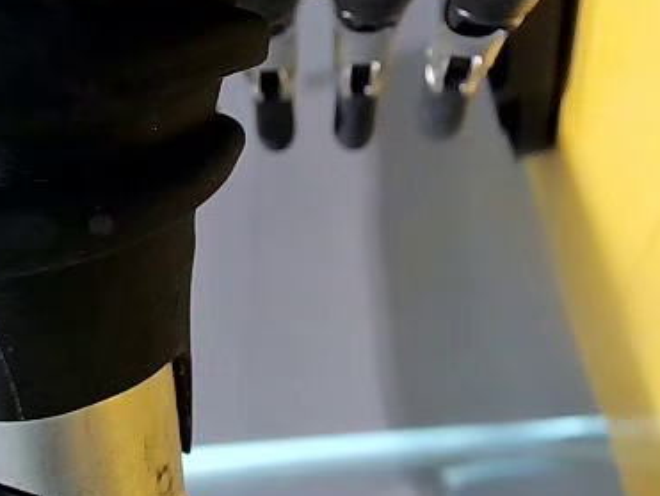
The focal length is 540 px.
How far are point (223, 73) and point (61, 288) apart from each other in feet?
0.115

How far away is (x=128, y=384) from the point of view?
83 mm

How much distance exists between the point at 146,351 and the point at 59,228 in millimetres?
31

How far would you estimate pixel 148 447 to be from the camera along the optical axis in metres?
0.092

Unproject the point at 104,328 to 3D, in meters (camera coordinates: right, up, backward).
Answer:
(-0.032, -0.011, -0.075)

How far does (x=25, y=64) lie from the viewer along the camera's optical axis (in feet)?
0.162

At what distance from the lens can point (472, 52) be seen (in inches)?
6.49

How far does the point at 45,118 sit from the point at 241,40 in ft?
0.089

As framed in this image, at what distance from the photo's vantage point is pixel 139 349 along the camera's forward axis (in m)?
0.082

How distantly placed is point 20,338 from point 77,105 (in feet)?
0.116

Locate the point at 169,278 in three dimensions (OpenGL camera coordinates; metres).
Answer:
(-0.025, -0.005, -0.082)

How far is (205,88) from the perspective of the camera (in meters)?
0.066

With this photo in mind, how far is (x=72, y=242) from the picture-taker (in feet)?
0.194

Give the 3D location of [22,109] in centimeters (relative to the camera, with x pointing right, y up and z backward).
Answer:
(-3.1, 1.4, -5.1)

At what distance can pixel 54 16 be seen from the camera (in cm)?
5.0

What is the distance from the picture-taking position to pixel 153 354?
85mm
